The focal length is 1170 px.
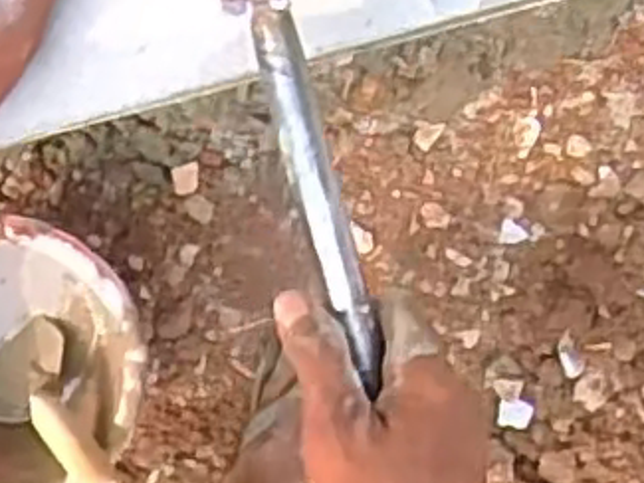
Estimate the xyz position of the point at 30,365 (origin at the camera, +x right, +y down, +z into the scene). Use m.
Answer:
(-0.291, 0.124, 1.177)

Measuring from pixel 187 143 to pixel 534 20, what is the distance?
378 mm

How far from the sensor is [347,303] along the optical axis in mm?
476

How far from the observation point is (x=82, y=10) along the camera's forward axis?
517 millimetres

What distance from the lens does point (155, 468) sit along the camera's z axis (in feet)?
4.190

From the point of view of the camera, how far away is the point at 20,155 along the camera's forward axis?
119.4cm

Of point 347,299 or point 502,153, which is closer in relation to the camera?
point 347,299

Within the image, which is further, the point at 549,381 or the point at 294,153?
the point at 549,381

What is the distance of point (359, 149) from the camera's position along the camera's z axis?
1.219 metres

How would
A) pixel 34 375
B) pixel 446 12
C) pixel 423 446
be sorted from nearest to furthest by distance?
1. pixel 423 446
2. pixel 446 12
3. pixel 34 375

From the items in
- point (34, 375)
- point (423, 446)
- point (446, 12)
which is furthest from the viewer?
point (34, 375)

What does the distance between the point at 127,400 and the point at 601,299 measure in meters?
0.492

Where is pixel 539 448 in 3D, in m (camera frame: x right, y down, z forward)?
(0.229, 0.217, 1.249)

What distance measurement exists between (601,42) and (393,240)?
0.977 ft

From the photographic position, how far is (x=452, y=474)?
1.469ft

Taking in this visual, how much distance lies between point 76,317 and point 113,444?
0.142 meters

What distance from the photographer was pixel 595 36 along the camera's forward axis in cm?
120.3

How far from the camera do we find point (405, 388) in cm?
45.9

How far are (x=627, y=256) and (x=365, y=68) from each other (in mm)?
338

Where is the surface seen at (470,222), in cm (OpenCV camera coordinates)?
(15.7, -2.0, 124.2)

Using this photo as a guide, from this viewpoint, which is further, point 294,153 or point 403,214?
point 403,214

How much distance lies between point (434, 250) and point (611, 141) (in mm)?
216

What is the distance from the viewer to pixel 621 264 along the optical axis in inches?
48.57
